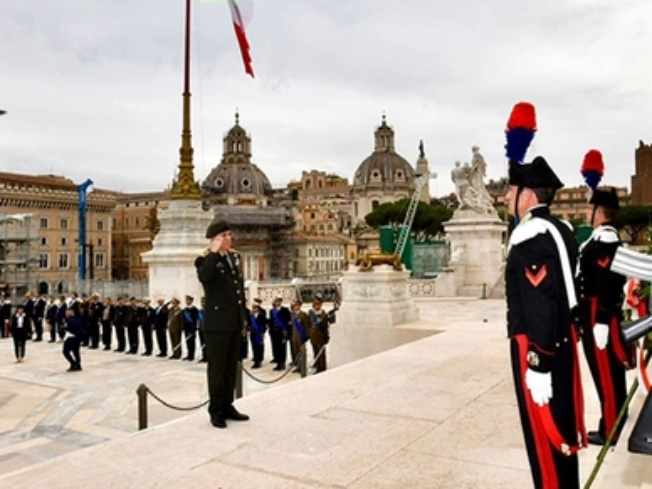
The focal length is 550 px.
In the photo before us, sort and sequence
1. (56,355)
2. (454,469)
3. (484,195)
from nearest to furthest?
(454,469) → (56,355) → (484,195)

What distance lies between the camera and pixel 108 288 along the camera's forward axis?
32004mm

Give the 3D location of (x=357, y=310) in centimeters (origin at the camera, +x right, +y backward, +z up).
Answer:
(66, -1136, -133)

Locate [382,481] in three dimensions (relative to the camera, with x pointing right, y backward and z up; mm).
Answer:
(399, -3847, -1632)

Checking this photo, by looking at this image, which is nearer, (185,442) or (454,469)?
(454,469)

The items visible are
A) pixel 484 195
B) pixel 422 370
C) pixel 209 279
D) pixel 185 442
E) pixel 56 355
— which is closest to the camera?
pixel 185 442

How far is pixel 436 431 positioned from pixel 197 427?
222 centimetres

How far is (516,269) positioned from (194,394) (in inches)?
348

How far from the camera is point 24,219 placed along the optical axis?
48329 mm

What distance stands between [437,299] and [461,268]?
2.08 m

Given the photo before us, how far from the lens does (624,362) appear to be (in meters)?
4.50

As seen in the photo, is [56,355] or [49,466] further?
[56,355]

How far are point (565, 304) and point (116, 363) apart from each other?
1390 centimetres

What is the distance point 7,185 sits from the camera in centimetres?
7780

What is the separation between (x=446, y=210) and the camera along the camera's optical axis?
234 feet

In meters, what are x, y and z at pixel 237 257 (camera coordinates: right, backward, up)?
(-0.97, -6.45, -0.15)

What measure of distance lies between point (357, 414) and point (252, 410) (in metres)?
1.10

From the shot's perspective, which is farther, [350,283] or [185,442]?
[350,283]

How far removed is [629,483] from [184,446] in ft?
11.3

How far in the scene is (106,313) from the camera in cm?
1970

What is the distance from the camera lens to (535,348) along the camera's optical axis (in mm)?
2804

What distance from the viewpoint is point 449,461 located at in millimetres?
4162

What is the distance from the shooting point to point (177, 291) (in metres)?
17.5
